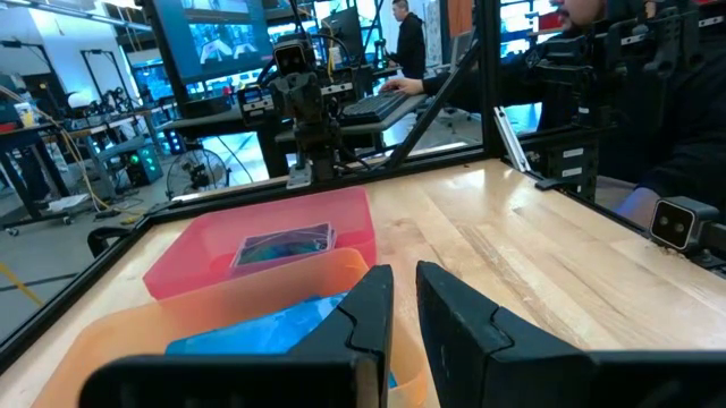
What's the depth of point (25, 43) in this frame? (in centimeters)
Around 372.7 centimeters
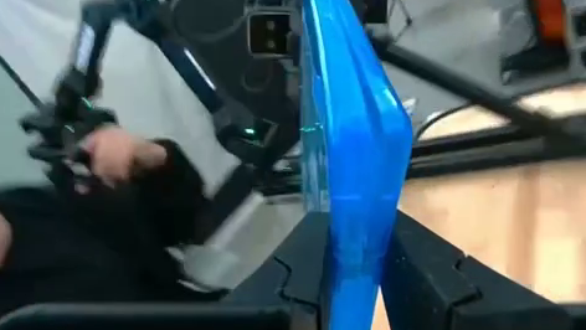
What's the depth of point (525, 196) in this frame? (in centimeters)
Around 43.4 centimeters
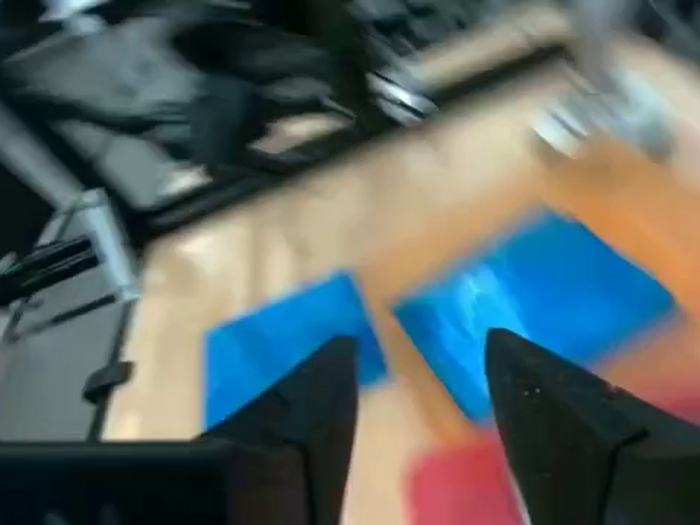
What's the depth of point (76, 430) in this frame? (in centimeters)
Around 50.4 centimeters
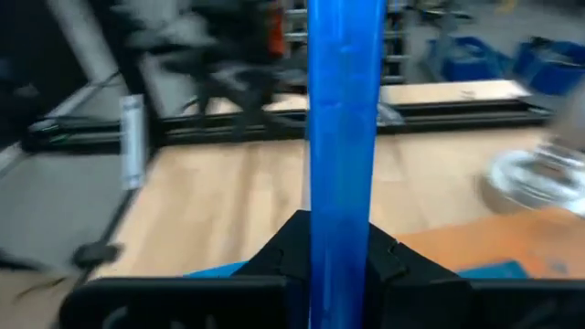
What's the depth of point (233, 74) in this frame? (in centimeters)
Around 27.5 centimeters
